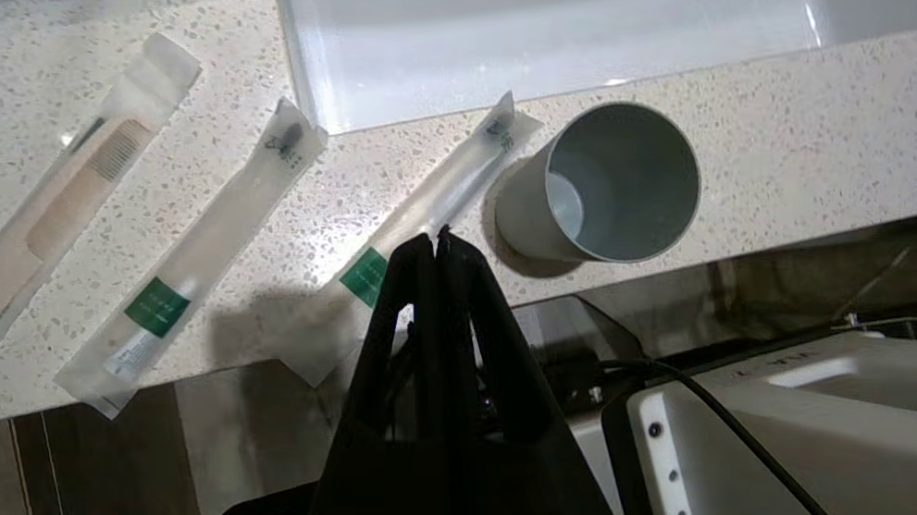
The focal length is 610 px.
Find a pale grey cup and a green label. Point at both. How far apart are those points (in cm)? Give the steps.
Pale grey cup: at (596, 202), depth ≈ 37.2 cm
Green label: at (156, 308), depth ≈ 35.0 cm
Gap in the image plane ≈ 27.1 cm
Depth gap = 37.2 − 35.0 = 2.2 cm
Straight-line distance = √(gap in the image plane² + depth gap²) = √(27.1² + 2.2²) = 27.2 cm
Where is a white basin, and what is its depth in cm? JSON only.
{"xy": [448, 24], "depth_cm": 52.9}
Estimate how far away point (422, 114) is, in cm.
51.1
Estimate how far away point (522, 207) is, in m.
0.323
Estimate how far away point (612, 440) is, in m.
0.415
